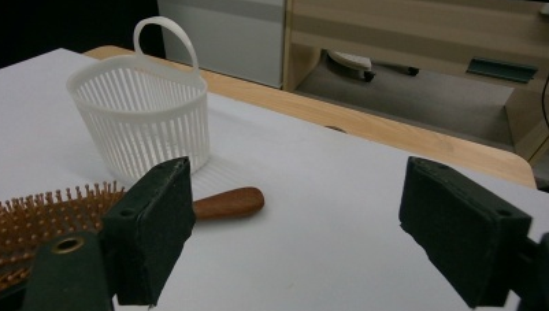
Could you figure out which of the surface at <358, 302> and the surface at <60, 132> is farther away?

the surface at <60, 132>

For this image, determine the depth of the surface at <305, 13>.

53.1 inches

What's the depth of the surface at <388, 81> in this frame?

72.1 inches

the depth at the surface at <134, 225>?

2.5 inches

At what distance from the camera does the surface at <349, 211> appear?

11.7 inches

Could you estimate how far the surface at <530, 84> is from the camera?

44.3 inches

